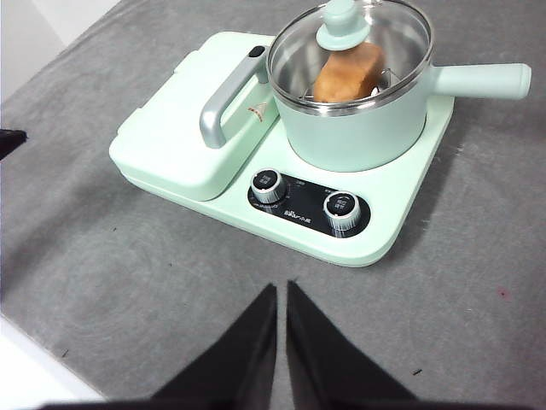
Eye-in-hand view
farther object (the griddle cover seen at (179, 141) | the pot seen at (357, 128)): griddle cover
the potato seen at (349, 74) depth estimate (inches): 14.4
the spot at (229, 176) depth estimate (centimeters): 42.0
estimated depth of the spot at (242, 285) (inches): 16.3
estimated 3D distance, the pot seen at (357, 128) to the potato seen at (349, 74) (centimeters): 5.8
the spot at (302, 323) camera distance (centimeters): 9.4
